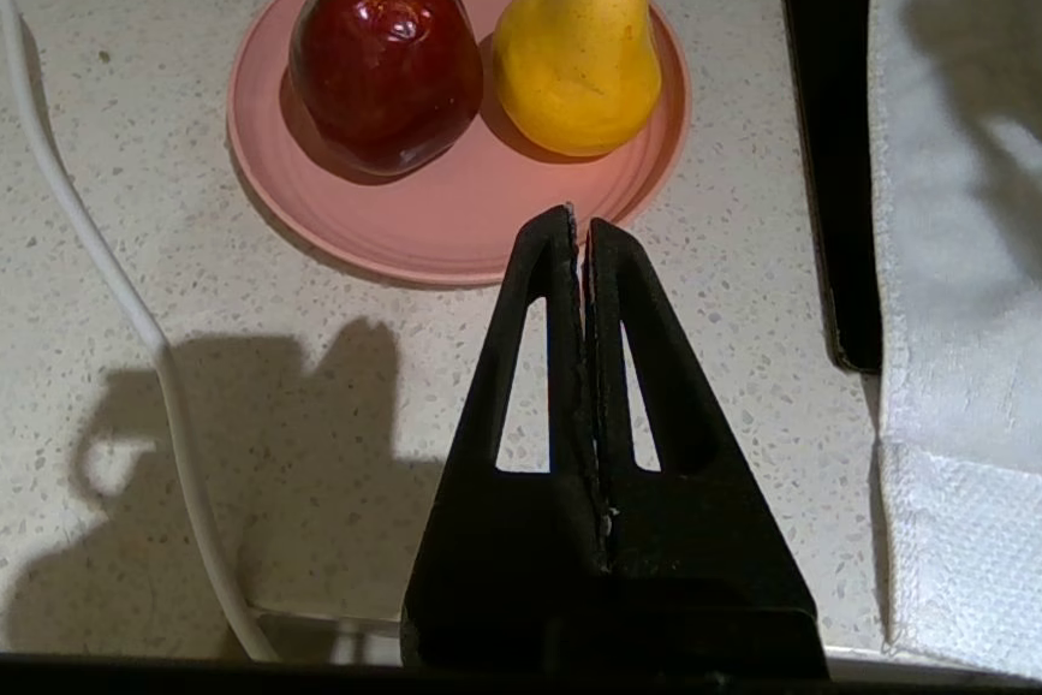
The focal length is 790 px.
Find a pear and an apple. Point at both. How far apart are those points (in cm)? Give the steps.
Pear: at (575, 59), depth ≈ 29.2 cm
Apple: at (382, 43), depth ≈ 27.1 cm
Gap in the image plane ≈ 6.9 cm
Depth gap = 29.2 − 27.1 = 2.1 cm
Distance = √(gap in the image plane² + depth gap²) = √(6.9² + 2.1²) = 7.2 cm
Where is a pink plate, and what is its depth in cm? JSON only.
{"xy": [421, 227], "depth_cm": 32.4}
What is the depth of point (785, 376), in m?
0.306
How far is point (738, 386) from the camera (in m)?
0.303
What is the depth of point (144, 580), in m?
0.259
